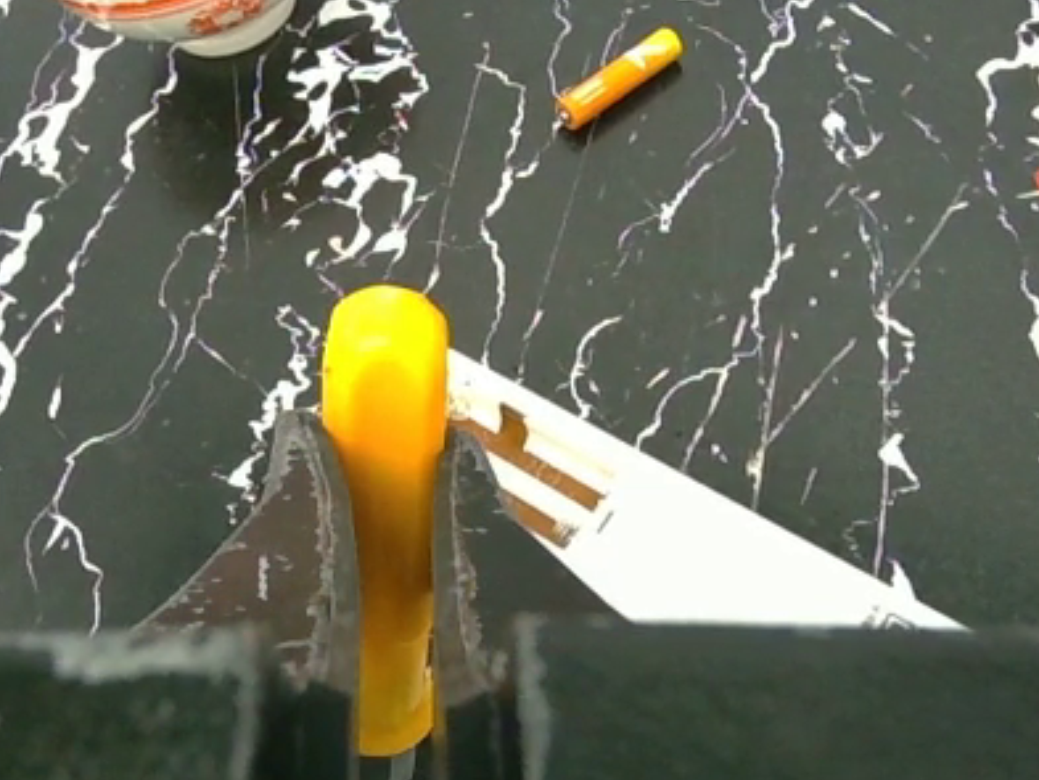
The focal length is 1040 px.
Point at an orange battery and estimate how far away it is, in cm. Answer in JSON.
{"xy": [656, 51], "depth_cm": 31.3}
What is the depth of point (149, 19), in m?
0.32
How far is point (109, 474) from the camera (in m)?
0.28
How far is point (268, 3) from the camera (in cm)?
33.4
